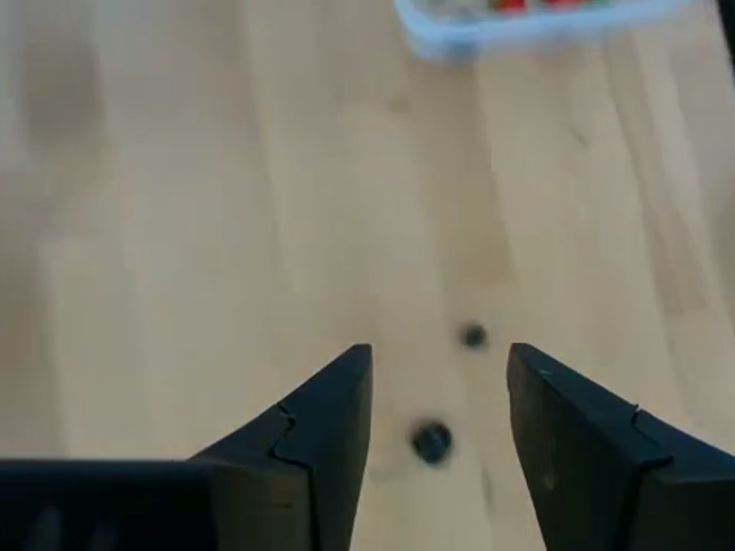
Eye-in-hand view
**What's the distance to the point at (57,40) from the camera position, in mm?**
About 324 millimeters

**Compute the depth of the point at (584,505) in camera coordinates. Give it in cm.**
About 6.9 centimeters

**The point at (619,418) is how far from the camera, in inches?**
About 2.7 inches

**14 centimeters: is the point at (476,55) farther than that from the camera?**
Yes

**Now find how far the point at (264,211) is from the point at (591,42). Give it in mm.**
About 252 millimeters

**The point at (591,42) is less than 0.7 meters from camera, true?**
Yes

